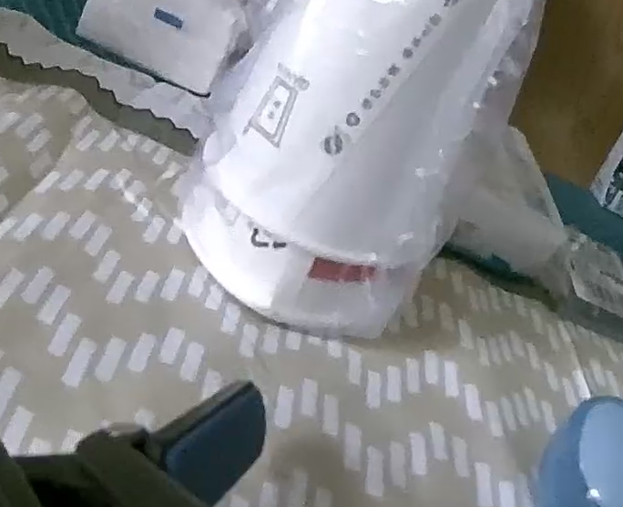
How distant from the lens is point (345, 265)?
0.21 meters

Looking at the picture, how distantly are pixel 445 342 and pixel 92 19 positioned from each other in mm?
233

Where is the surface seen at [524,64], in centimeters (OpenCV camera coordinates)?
(6.3, -5.8, 19.4)

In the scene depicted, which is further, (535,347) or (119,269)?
(535,347)

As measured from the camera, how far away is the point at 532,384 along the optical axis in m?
0.24

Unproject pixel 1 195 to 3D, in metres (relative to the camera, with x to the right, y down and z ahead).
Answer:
(-0.100, -0.017, 0.199)

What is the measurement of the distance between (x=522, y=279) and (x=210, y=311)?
0.15 m

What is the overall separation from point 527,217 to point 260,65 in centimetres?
14.6

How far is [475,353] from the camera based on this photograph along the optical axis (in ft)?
0.78

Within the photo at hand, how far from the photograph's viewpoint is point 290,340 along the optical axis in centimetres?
21.0

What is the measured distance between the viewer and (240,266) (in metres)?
0.21

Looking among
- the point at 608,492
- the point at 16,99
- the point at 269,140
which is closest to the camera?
the point at 608,492

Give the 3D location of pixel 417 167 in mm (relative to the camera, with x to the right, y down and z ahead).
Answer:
(31, -25, 196)

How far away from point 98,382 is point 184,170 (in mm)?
117

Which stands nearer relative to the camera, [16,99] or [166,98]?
[16,99]

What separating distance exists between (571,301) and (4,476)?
10.13 inches

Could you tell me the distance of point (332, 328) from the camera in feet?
0.71

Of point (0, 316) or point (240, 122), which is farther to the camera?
point (240, 122)

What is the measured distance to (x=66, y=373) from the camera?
162 millimetres

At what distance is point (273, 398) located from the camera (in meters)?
0.18

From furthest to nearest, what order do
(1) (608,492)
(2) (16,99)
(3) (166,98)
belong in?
(3) (166,98), (2) (16,99), (1) (608,492)

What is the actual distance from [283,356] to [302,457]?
38 mm

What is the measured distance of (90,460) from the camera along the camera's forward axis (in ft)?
0.31
